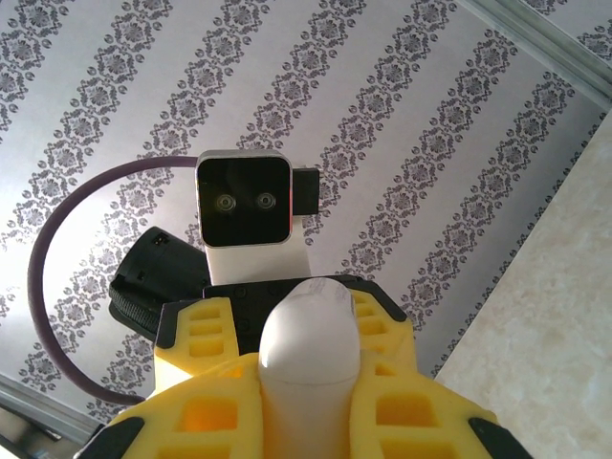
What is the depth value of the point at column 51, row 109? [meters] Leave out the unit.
0.630
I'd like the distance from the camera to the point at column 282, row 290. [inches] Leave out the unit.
7.0
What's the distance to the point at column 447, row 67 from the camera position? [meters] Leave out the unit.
0.663
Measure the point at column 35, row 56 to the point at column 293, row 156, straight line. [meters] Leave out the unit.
0.458
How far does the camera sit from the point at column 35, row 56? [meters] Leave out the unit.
0.620
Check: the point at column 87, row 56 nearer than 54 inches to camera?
yes
